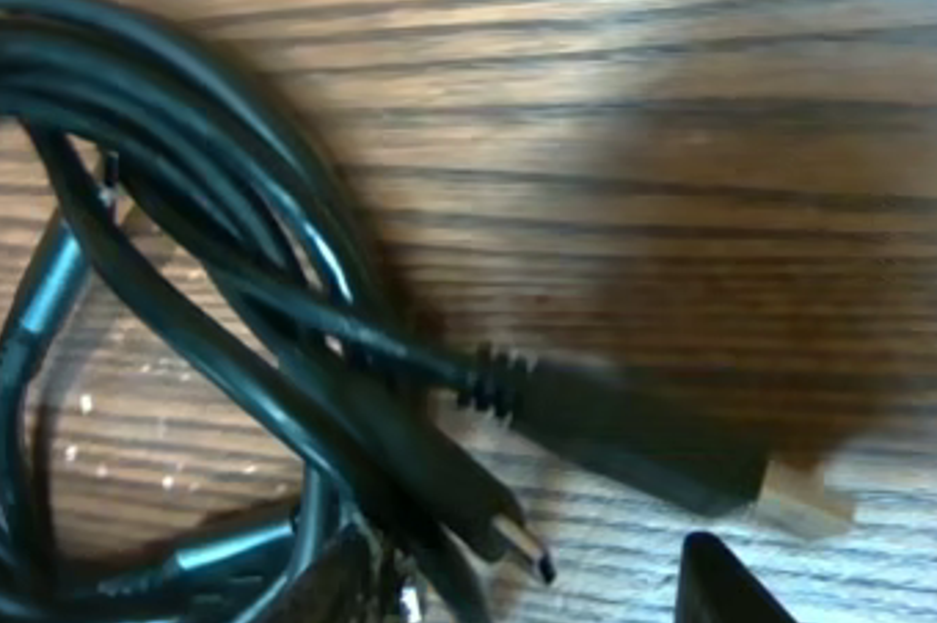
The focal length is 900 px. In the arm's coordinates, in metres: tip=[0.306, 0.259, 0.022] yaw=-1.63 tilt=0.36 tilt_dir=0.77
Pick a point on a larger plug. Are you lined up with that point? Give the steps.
Larger plug: at (673, 464)
Spot straight below the gripper: (602, 475)
Error right in the image ≈ 0.010 m
Error up in the image ≈ 0.003 m
Image right, in the arm's axes = (cos(yaw), sin(yaw)) = (cos(-1.63), sin(-1.63)) = (-0.059, -0.998)
Image up, in the arm's axes = (-sin(yaw), cos(yaw)) = (0.998, -0.059)
Move = error right × image right + error up × image up = 0.010 × (-0.059, -0.998) + 0.003 × (0.998, -0.059) = (0.002, -0.010) m
Goal = tip + move = (0.306, 0.259) + (0.002, -0.010) = (0.308, 0.249) m
Distance to move = √(0.002² + (-0.010)²) = 0.010 m
Lined up (within 0.02 m)? 0.010 < 0.02, so yes
